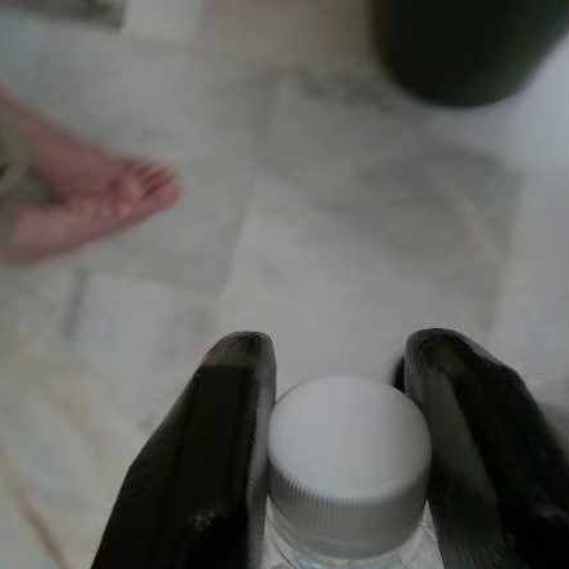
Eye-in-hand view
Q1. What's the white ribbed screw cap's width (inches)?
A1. Best guess: 1 inch.

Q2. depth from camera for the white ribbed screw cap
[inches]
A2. It's 3 inches away.

